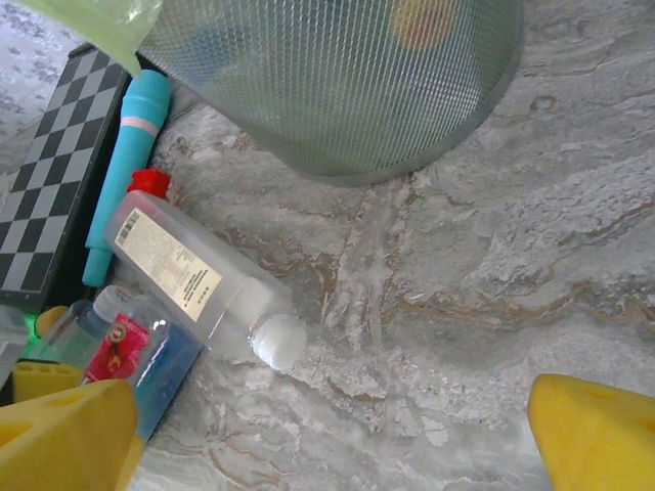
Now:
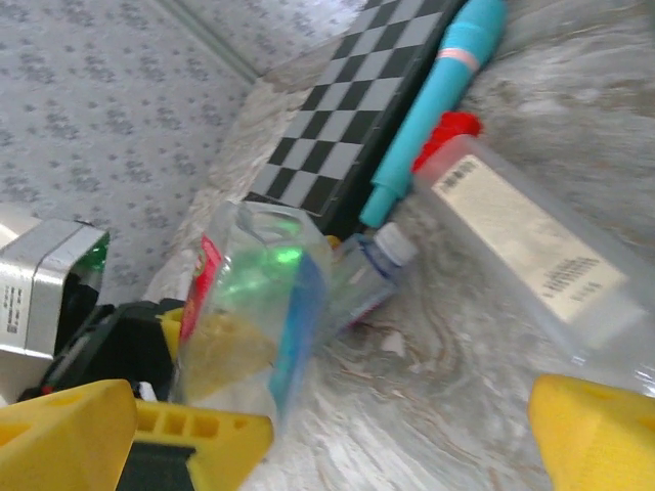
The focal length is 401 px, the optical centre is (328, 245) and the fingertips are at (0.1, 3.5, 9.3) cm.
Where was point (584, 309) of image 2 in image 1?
[202, 308]
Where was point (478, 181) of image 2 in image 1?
[140, 229]
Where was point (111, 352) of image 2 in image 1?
out of view
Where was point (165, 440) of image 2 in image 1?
out of view
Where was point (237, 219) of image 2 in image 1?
out of view
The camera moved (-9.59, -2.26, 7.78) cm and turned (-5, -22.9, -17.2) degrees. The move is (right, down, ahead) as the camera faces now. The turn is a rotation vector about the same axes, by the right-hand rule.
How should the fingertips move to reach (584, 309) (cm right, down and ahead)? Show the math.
Same point in image 1: (202, 308)
Lens distortion: small
Corrected for the turn = (202, 308) rotated by (5, 22.9, 17.2) degrees = (357, 256)
Disparity in x = 357 - 584 = -227 px
Pixels from centre = 357 - 328 = 29 px
Depth = (focal length · move right - pixels from centre · move ahead) / disparity = (401 · (-9.59) - 29 · 7.78) / (-227) = (-3845.59 - 225.62) / (-227) = -4071.21 / (-227) = 17.9 cm
Right of the camera = (x - centre x) · depth / focal length = (584 - 328) · 17.9 / 401 = 11.4 cm
Down from the camera = (y - centre y) · depth / focal length = (309 - 245) · 17.9 / 401 = 2.9 cm
From the fingertips = (right, down, depth) - fingertips = (11.4, 2.9, 17.9) - (0.1, 3.5, 9.3) = (11.3, -0.6, 8.6) cm
Would closing now pinch that exact spot? no
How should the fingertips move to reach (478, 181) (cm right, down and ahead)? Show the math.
Same point in image 1: (140, 229)
Lens distortion: small
Corrected for the turn = (140, 229) rotated by (5, 22.9, 17.2) degrees = (326, 169)
Disparity in x = 326 - 478 = -152 px
Pixels from centre = 326 - 328 = -2 px
Depth = (focal length · move right - pixels from centre · move ahead) / disparity = (401 · (-9.59) - (-2) · 7.78) / (-152) = (-3845.59 - (-15.56)) / (-152) = -3830.03 / (-152) = 25.2 cm
Right of the camera = (x - centre x) · depth / focal length = (478 - 328) · 25.2 / 401 = 9.4 cm
Down from the camera = (y - centre y) · depth / focal length = (181 - 245) · 25.2 / 401 = -4.0 cm
From the fingertips = (right, down, depth) - fingertips = (9.4, -4.0, 25.2) - (0.1, 3.5, 9.3) = (9.3, -7.5, 15.9) cm
Would closing now pinch that exact spot? no
